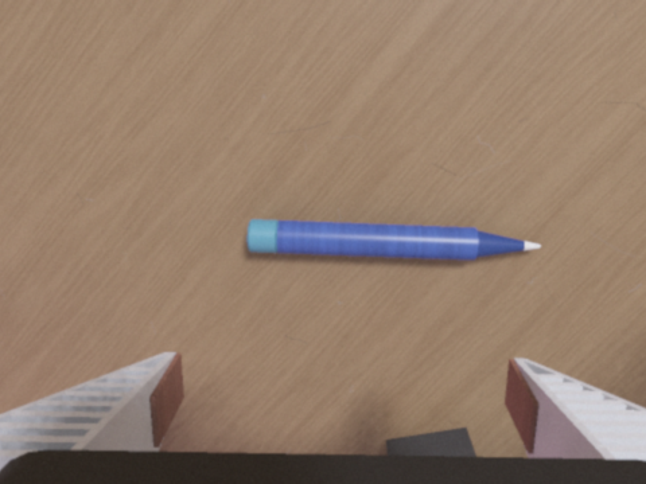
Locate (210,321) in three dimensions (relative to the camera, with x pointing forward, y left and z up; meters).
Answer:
(0.295, 0.055, -0.039)

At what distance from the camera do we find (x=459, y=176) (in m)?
0.271

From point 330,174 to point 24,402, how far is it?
7.74 inches

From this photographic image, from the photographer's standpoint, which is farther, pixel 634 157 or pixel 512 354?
pixel 512 354

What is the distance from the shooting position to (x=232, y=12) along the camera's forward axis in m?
0.255

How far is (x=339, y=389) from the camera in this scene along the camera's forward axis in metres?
0.303

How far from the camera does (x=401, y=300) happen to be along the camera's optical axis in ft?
0.946

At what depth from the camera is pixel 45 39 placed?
0.262 metres

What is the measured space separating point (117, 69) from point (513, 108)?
175 mm

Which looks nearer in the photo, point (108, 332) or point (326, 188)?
point (326, 188)

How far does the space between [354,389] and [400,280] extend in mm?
63

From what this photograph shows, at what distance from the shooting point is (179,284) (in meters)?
0.290

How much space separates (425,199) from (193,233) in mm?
110

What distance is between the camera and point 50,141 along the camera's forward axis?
0.274 m

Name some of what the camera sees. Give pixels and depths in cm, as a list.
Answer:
- marker (378, 239): 26.5 cm

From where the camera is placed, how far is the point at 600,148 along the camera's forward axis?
0.869 ft

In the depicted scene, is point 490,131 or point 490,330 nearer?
point 490,131

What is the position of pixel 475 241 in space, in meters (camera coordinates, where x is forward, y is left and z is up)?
(0.264, -0.069, 0.000)
